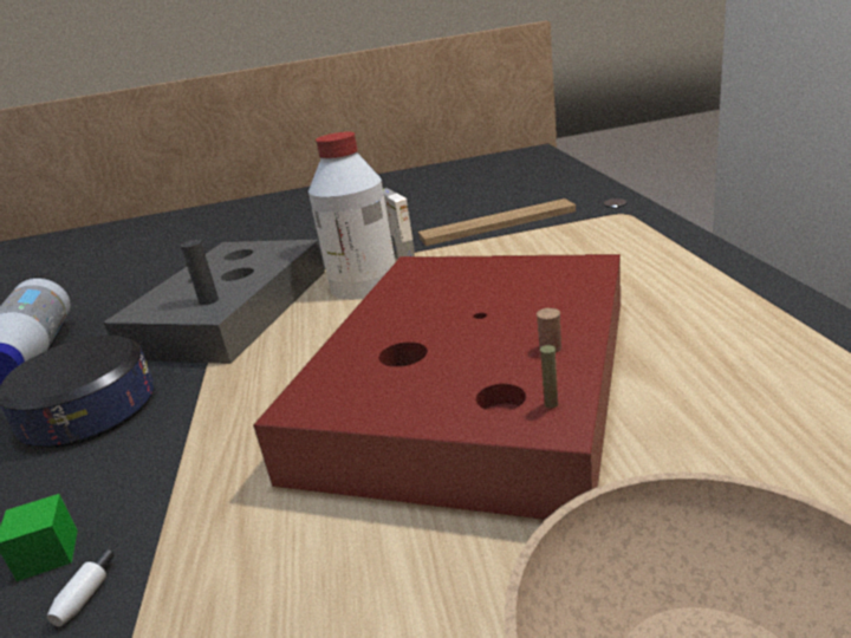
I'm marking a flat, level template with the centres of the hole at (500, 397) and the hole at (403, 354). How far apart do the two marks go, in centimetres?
7 centimetres

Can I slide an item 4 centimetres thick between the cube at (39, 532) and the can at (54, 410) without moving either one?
Yes

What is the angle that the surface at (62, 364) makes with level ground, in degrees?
0 deg

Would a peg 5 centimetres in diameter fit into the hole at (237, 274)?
No

